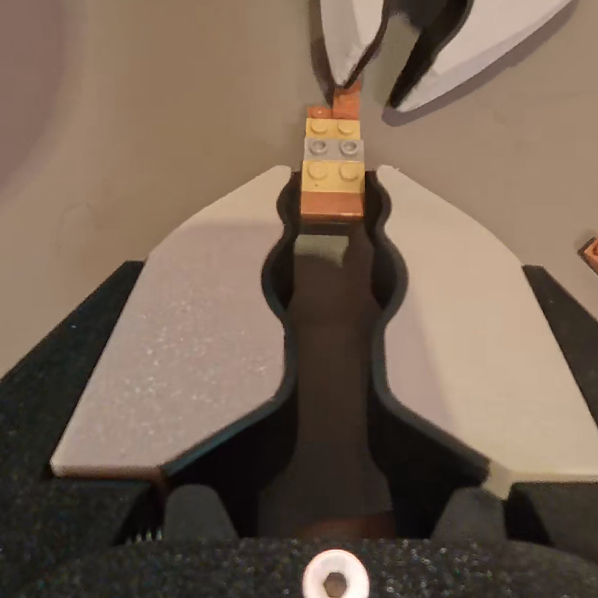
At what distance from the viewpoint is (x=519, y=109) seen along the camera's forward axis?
0.533 feet

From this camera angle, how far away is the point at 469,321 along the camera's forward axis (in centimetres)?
8.4

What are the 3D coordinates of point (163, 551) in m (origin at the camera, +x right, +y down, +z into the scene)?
(-0.013, 0.023, 0.057)

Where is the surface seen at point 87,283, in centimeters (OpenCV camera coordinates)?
(-6.1, -0.7, 16.3)

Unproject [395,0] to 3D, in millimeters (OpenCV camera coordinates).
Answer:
(34, -106, 172)

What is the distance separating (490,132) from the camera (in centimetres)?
16.2

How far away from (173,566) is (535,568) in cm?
3.4

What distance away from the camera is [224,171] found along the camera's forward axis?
0.17m

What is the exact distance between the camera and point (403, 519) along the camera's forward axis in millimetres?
146

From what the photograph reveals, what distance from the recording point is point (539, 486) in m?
0.07

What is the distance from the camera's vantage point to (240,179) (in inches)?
6.51

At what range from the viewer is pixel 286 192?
113mm

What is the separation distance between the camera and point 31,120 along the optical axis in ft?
0.57
